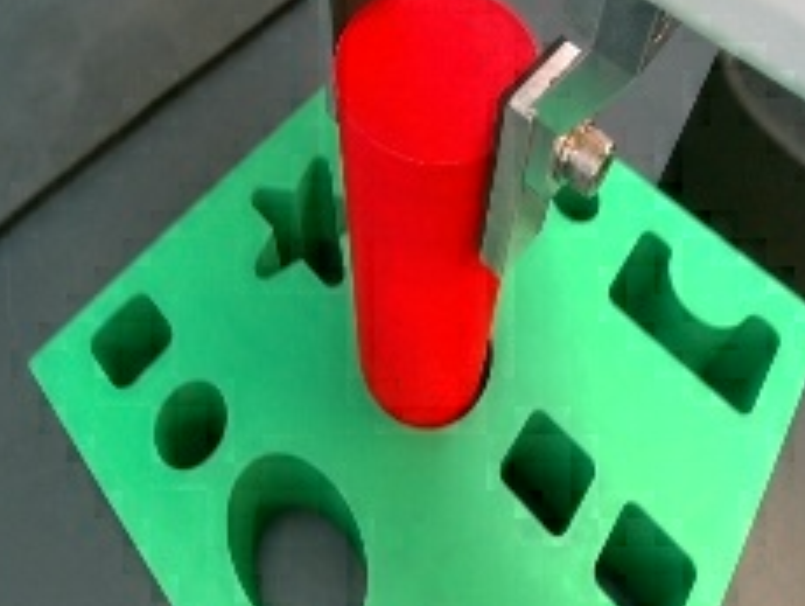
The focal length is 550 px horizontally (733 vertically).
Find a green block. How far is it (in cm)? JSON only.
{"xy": [575, 541], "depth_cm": 18.2}
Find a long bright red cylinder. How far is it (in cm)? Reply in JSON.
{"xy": [421, 78], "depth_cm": 12.7}
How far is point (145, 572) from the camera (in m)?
0.224
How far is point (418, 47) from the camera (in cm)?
13.2
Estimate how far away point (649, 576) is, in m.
0.201
